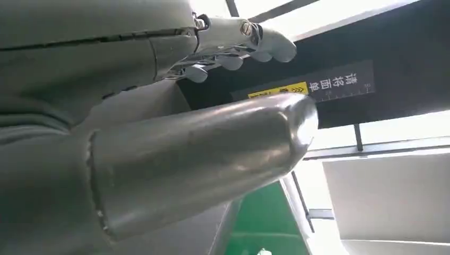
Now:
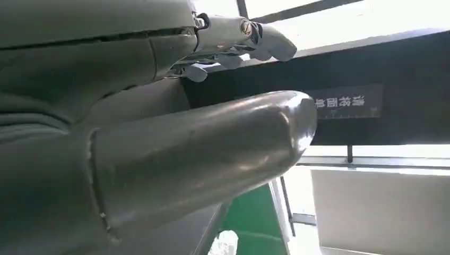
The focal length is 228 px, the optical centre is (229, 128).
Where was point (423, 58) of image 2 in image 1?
[408, 28]
